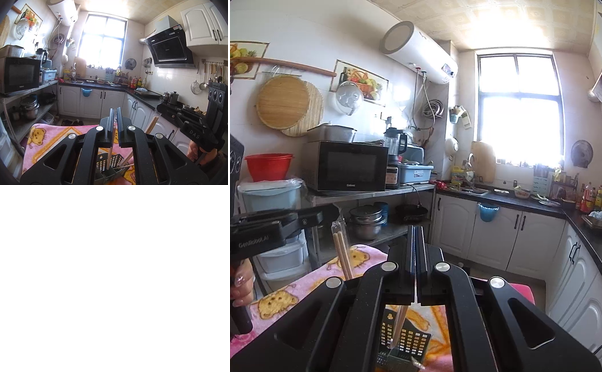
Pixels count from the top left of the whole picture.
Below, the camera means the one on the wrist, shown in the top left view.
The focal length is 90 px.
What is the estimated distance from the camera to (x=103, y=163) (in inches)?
10.28

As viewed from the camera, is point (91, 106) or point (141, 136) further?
point (91, 106)

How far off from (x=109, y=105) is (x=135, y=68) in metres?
1.179

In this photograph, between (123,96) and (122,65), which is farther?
(122,65)

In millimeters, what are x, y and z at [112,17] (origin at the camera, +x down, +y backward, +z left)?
(-2119, -1892, 22)

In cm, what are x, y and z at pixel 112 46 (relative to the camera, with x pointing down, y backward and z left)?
(-116.1, -208.1, 3.8)

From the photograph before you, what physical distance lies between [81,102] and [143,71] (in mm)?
1612

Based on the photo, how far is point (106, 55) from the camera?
209.2 cm

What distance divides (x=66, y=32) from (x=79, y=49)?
589mm

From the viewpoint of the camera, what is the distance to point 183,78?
97.8cm

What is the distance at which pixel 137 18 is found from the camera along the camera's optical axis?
1.766 metres

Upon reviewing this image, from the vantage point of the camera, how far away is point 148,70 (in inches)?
74.01

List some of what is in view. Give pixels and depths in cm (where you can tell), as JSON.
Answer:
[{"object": "dark perforated utensil basket", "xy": [114, 163], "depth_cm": 28.3}, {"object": "pink blanket", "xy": [47, 140], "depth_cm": 35.4}, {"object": "wrapped chopstick", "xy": [110, 155]}, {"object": "dark countertop", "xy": [143, 97], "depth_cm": 117.7}, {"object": "microwave", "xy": [20, 73]}, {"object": "steel shelf rack", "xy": [28, 91]}]

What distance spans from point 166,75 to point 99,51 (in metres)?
1.617

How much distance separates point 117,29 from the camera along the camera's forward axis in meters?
2.025

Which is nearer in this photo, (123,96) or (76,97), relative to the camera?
(76,97)

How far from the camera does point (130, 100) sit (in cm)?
146.1

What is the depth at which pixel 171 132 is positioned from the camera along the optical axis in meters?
0.552
